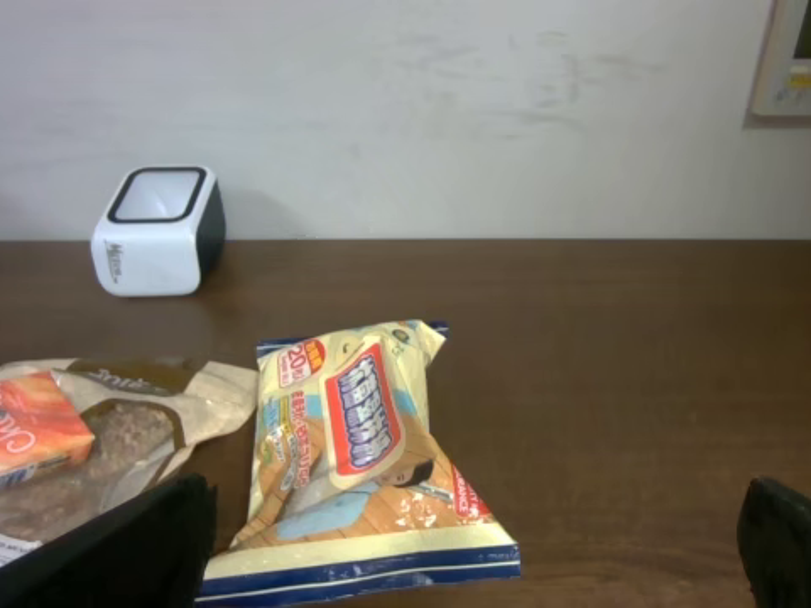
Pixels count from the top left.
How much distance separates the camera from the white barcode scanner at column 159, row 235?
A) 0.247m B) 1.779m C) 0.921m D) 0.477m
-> D) 0.477m
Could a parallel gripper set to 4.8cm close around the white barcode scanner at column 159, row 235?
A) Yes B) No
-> B) No
